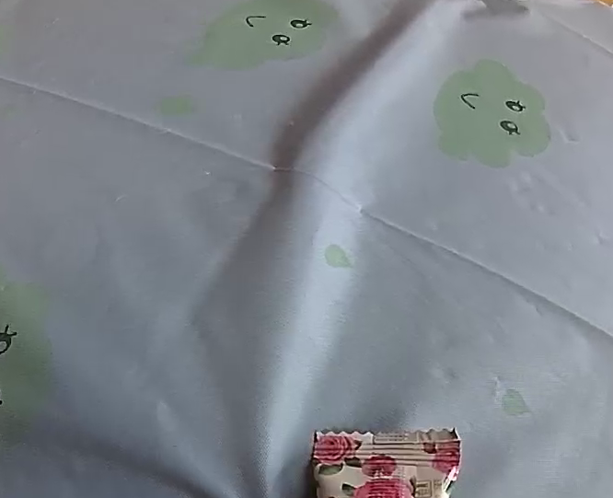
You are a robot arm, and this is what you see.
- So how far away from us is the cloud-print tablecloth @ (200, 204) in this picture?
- 16.3cm
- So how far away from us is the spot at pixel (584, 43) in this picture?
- 24.9cm
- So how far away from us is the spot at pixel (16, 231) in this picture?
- 15.3cm
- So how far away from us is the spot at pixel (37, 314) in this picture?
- 13.8cm
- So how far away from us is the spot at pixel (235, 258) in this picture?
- 15.3cm
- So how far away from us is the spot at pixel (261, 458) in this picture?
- 12.1cm
